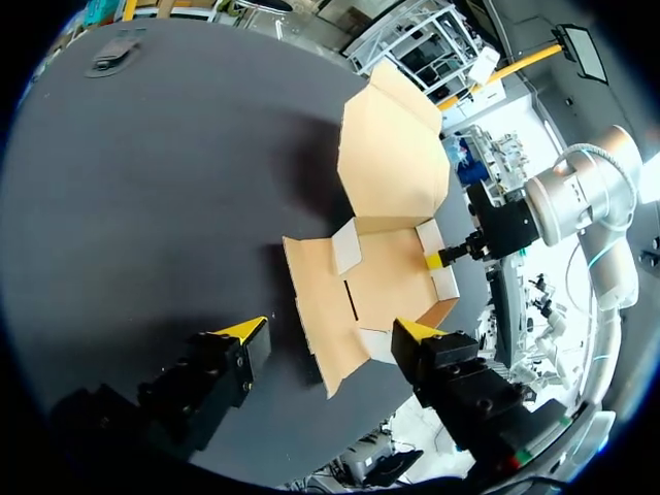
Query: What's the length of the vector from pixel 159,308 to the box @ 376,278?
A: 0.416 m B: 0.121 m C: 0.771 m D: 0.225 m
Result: D
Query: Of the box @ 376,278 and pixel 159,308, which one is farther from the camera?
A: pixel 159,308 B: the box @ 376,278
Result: B
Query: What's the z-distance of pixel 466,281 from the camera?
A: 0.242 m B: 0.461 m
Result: B
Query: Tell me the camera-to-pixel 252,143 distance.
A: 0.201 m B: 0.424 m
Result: A
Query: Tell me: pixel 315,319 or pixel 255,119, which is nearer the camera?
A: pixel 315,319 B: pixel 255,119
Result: A
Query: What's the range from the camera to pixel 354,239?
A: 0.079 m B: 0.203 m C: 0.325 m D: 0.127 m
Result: B
